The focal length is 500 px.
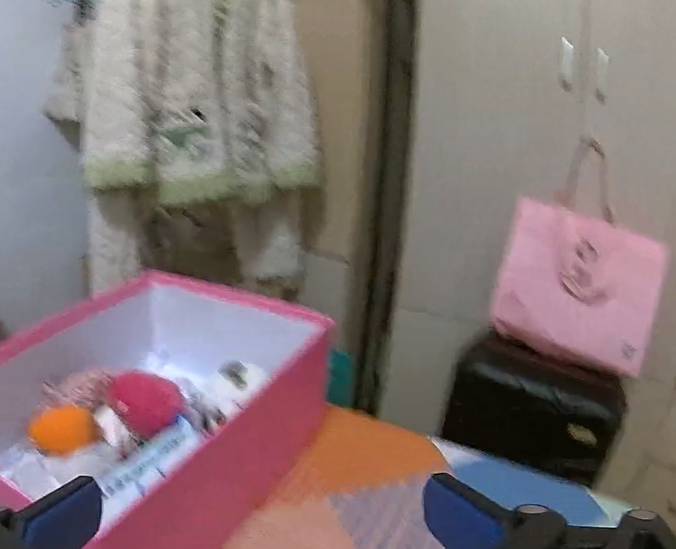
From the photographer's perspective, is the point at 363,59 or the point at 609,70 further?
the point at 363,59

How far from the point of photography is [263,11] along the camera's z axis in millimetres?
1035

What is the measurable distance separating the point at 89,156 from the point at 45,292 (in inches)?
30.50

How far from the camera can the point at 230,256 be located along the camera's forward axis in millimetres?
1471

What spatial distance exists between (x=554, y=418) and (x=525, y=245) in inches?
12.71

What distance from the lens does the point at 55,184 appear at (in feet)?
4.437

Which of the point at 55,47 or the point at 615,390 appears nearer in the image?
the point at 615,390

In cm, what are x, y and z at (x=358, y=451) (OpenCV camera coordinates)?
(2.0, 15.6, 43.0)

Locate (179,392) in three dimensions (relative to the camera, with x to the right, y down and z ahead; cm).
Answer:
(-12.0, 8.8, 36.2)

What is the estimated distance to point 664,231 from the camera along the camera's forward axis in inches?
34.07

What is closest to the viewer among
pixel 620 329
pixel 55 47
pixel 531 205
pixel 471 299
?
pixel 620 329

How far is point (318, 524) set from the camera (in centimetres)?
34.0

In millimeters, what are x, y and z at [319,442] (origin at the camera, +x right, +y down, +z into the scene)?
(-15, 150, 435)

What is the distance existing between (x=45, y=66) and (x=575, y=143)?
137.8 centimetres

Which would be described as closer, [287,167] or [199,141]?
[199,141]

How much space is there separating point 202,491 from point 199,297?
0.796 ft

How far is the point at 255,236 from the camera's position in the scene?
1.293m

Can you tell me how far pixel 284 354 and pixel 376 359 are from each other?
83.4 cm

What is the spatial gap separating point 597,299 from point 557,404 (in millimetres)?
205

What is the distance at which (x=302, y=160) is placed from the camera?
1143 mm

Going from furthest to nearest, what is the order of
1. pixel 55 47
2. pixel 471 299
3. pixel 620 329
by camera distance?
1. pixel 55 47
2. pixel 471 299
3. pixel 620 329

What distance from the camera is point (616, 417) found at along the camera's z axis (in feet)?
2.595

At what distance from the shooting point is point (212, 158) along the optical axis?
3.251ft
